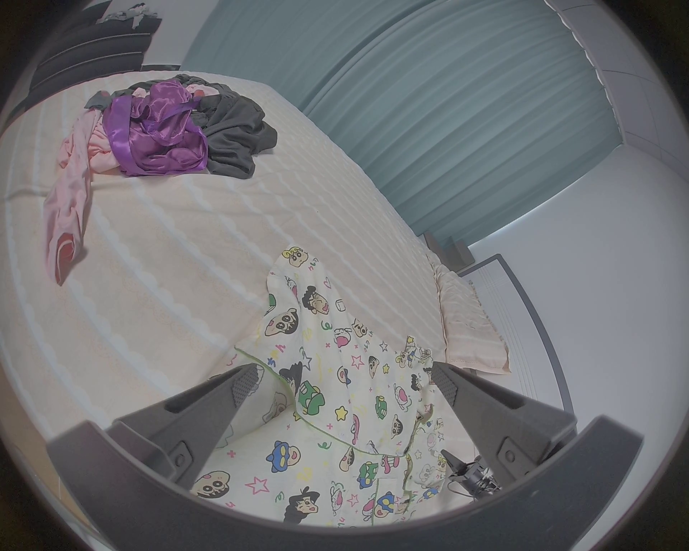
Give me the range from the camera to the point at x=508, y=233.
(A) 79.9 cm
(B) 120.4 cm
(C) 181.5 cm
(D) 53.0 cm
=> B
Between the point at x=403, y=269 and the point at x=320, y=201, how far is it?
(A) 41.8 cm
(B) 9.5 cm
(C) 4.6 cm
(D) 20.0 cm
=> A
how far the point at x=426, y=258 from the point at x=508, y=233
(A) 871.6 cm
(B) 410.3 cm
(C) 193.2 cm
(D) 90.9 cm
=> D
